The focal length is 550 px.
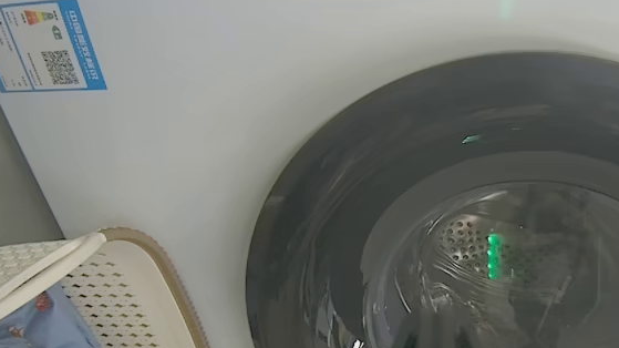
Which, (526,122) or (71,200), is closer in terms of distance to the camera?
(526,122)

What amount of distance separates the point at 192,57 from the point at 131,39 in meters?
0.046

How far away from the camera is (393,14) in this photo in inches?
14.35

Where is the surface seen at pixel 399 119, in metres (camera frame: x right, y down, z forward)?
(0.058, -0.036, 0.363)

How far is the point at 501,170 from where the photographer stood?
38.2 cm

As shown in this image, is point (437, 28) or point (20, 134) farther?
point (20, 134)

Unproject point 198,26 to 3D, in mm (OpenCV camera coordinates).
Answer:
(-73, -100, 416)

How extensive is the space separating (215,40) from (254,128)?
0.066 meters

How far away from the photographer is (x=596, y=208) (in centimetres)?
39.9

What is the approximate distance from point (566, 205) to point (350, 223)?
0.176 metres

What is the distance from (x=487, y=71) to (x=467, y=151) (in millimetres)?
62

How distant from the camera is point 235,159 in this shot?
45.5 centimetres

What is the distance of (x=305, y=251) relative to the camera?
1.431 feet

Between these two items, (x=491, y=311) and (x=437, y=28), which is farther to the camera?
(x=491, y=311)

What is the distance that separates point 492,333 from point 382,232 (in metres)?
0.178

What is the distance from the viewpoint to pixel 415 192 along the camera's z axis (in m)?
0.402

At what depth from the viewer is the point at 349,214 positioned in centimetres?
41.5

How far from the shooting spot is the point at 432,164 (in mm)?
383

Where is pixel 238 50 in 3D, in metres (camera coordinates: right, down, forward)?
(-0.046, -0.084, 0.413)

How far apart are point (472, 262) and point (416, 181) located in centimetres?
13.9

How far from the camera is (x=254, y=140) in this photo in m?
0.441
